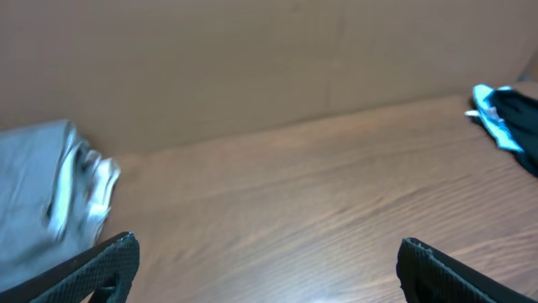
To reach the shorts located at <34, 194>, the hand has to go left.
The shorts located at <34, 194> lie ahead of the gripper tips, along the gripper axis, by 19.9 centimetres.
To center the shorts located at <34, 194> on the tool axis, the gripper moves 28.5 centimetres to the left and 11.7 centimetres down.
